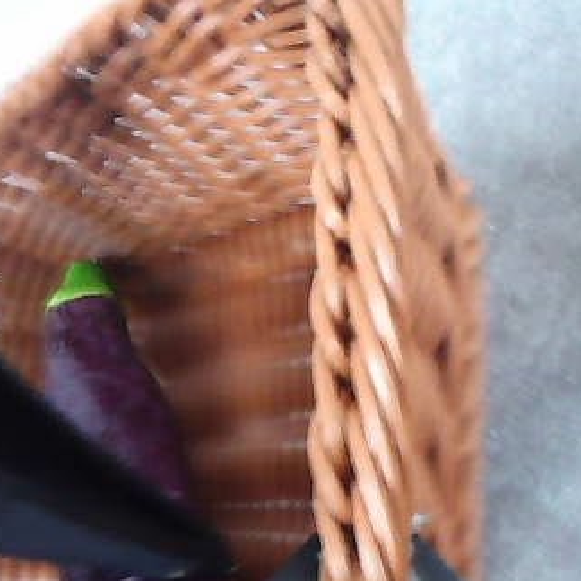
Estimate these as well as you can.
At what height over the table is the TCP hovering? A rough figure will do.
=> The tool tip's height over the table is 14 cm.
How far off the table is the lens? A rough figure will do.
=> The camera is 25 cm above the table.
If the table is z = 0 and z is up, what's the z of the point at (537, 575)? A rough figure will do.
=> The point at (537, 575) is 0 cm above the table.
